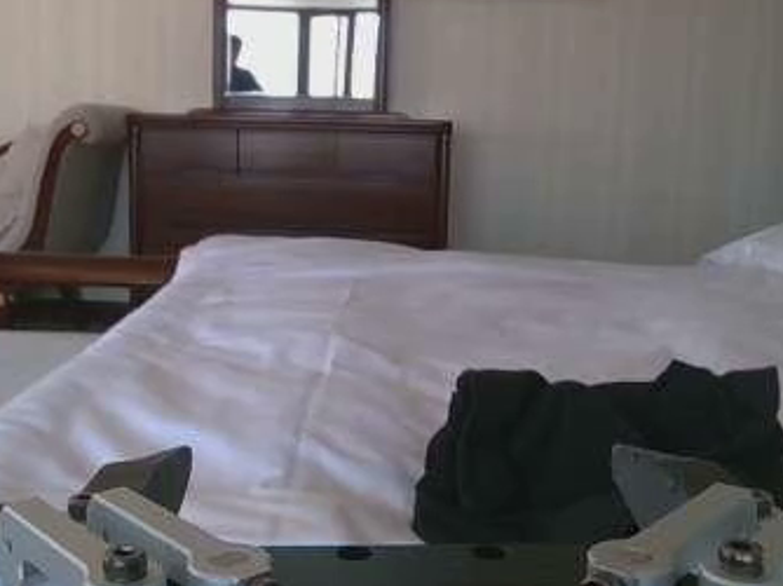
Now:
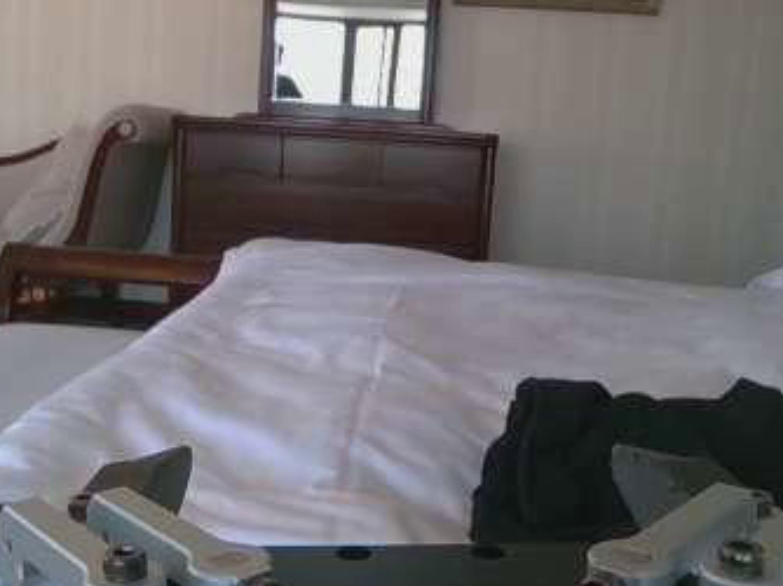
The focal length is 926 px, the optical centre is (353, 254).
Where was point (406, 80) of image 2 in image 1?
[361, 69]
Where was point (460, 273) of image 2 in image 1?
[413, 263]
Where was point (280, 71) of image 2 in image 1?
[235, 64]
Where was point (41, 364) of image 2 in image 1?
out of view
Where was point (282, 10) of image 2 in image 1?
[234, 3]
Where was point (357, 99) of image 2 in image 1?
[313, 90]
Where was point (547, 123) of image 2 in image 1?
[500, 107]
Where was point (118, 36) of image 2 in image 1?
[67, 35]
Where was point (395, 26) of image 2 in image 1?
[348, 15]
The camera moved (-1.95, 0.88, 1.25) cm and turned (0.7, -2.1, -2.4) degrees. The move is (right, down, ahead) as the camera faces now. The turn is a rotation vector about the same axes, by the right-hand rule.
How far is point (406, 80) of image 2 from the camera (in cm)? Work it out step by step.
Match in image 1: (361, 69)
Lens distortion: small
With the camera's turn undone = (361, 69) rotated by (-0.7, 2.1, 2.4) degrees = (402, 82)
Disparity in x = 402 - 406 = -4 px, too small to triangulate
Depth ≈ 360.8 cm
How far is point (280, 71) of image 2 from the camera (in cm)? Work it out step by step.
Match in image 1: (235, 64)
Lens distortion: small
With the camera's turn undone = (235, 64) rotated by (-0.7, 2.1, 2.4) degrees = (277, 72)
Disparity in x = 277 - 280 = -3 px, too small to triangulate
Depth ≈ 363.5 cm
